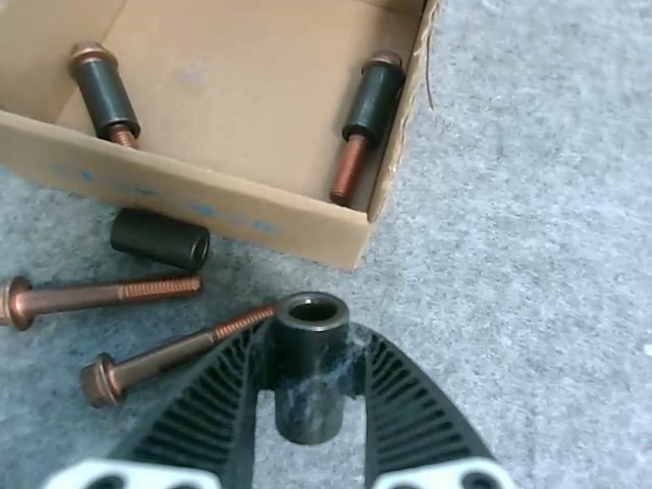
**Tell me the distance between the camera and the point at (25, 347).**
17.7 centimetres

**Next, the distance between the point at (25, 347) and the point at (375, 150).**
16.4 centimetres

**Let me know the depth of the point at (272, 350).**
11.3 centimetres

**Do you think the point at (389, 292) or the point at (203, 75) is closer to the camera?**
the point at (389, 292)

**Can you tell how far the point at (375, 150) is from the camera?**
21.2 centimetres

